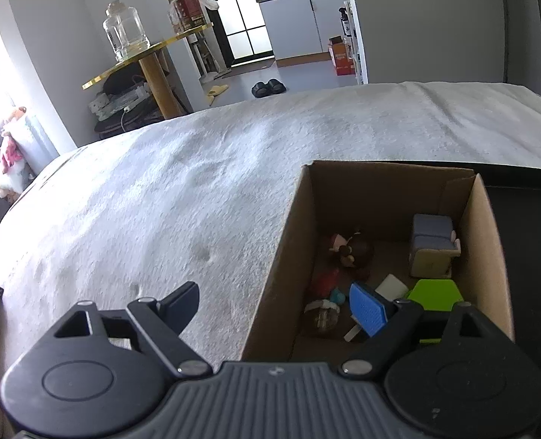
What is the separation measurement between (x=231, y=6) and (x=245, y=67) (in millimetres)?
728

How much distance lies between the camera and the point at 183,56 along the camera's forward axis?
56.51 inches

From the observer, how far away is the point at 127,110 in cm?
116.6

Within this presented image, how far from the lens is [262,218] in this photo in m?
0.327

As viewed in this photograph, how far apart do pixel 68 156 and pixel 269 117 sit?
2.784ft

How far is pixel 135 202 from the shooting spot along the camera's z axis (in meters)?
0.450

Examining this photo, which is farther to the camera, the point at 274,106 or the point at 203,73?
the point at 203,73

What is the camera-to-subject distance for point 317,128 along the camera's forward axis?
18.40 inches

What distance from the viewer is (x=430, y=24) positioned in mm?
954

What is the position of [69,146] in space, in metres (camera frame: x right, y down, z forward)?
(-1.114, -0.398, 1.210)

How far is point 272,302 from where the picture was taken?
155 millimetres

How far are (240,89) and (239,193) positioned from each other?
2050 millimetres

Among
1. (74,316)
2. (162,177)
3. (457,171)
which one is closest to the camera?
(74,316)

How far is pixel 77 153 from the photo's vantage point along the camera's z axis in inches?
33.06

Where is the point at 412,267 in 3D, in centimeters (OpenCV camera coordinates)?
(11.4, 3.9, 20.1)

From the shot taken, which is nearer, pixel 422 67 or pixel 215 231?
pixel 215 231

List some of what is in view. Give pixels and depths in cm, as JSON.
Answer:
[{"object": "little blue-grey armchair toy", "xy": [433, 245], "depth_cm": 18.6}, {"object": "box", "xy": [279, 269], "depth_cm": 16.2}, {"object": "white bedspread", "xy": [166, 201], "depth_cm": 41.4}]

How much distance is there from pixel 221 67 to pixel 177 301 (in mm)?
3183
